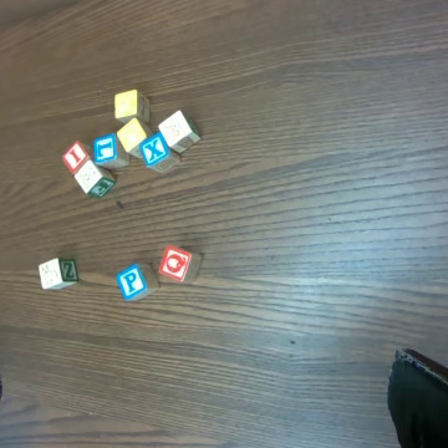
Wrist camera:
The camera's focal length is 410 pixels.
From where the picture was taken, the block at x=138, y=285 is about 42.4 cm away.
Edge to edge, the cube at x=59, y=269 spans 4.3 cm.
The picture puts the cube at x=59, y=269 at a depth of 47.2 cm.
